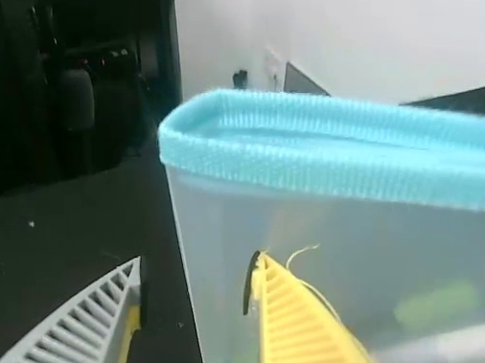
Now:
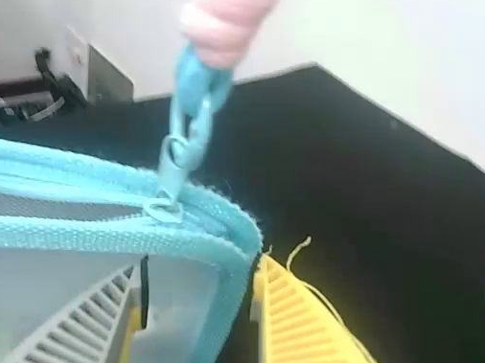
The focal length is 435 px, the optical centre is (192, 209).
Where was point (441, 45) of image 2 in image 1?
out of view
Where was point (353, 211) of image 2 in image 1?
out of view
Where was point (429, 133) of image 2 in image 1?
out of view
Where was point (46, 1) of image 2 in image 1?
[247, 24]
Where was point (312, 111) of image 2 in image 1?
out of view
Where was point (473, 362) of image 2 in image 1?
out of view
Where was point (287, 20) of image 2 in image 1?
out of view
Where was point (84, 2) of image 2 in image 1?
[285, 20]
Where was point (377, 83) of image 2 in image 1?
out of view
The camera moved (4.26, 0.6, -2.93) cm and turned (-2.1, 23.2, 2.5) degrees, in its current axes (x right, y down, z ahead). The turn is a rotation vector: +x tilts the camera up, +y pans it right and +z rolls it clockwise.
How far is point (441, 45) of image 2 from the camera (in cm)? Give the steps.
Same point in image 1: out of view, so can't triangulate
Depth: about 61.2 cm
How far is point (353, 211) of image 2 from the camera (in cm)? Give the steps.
Same point in image 1: out of view, so can't triangulate
Depth: about 51.2 cm
